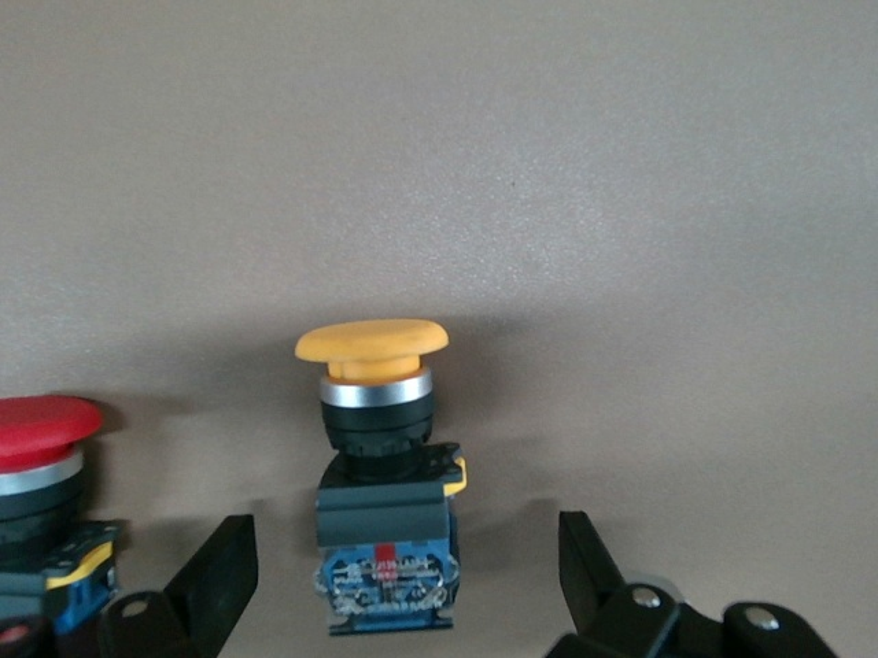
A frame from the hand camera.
Which side would I find the red-capped push button at column 41, row 425 on relative to my fingers, left or right?

left

Gripper needs to face the yellow button at column 371, row 350. What's the shift across and up/down? Round it.

left by 0 in, up by 2 in

